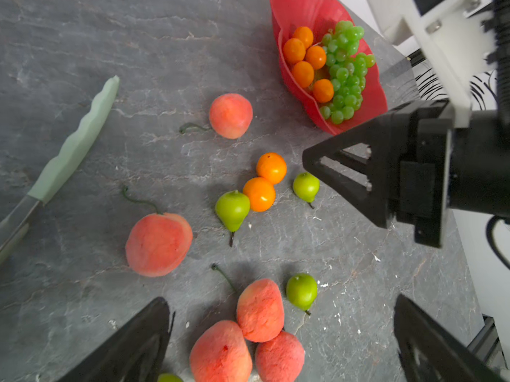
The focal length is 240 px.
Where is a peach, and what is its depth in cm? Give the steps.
Location: (260, 303)
Opposite edges: (237, 314), (283, 307)
Size in pixels = √((283 − 237)² + (314 − 307)²) = 47 px
Actual size ≈ 3.7 cm
Depth = focal length × actual size / size in pixels = 240 × 3.7 / 47 = 18.9 cm
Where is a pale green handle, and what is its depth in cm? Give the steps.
Location: (63, 165)
Opposite edges: (38, 199), (118, 86)
Size in pixels = √((118 − 38)² + (199 − 86)²) = 138 px
Actual size ≈ 8.7 cm
Depth = focal length × actual size / size in pixels = 240 × 8.7 / 138 = 15.1 cm
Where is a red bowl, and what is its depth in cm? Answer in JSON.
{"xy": [300, 5], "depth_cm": 37.0}
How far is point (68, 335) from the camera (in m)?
0.147
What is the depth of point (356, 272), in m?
0.331
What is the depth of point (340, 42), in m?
0.382
